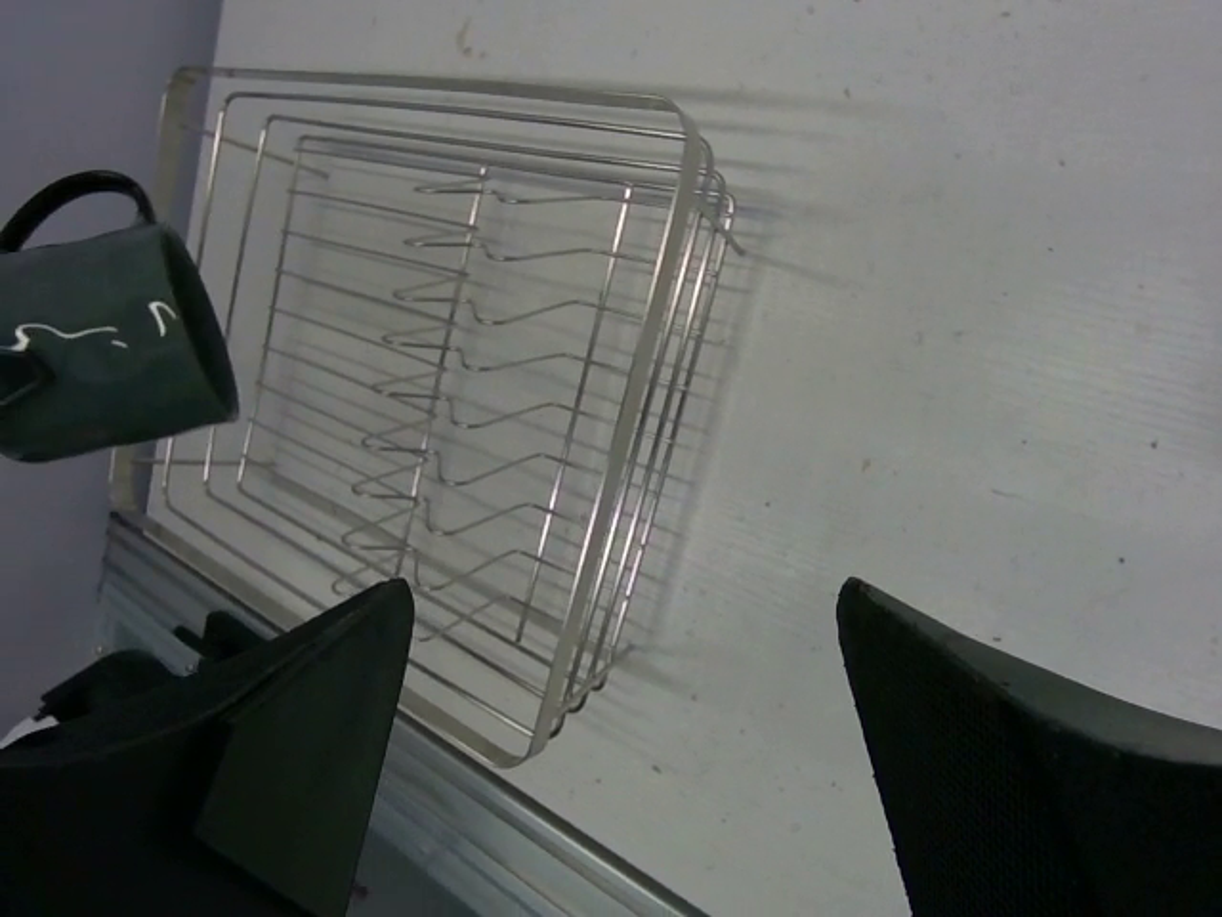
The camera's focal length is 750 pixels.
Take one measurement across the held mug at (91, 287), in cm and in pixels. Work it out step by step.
True size ≈ 12.1 cm
Edges: (69, 177), (124, 444)
Size in pixels = √((124 - 69)² + (444 - 177)²) = 273 px
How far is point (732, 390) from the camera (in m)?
0.40
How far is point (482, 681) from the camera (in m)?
0.50
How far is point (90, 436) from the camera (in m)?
0.30
